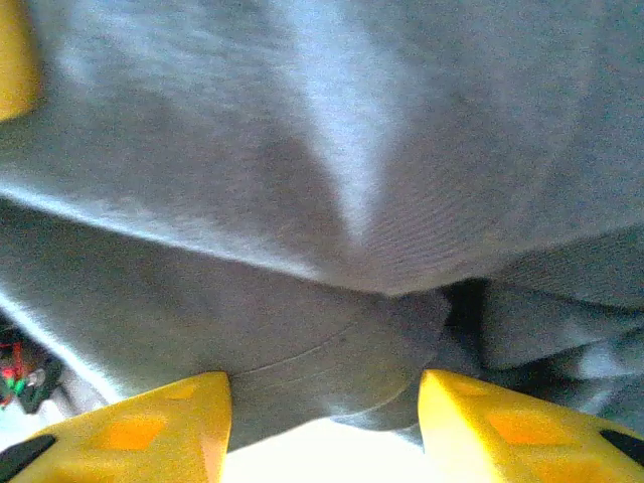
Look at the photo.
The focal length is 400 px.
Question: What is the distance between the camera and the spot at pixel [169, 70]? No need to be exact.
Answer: 0.05m

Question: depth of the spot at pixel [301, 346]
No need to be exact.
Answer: 0.09m

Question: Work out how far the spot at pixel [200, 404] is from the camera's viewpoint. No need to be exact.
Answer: 0.08m

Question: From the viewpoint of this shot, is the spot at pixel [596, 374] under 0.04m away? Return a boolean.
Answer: false

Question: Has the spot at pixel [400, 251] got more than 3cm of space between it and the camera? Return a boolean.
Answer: true

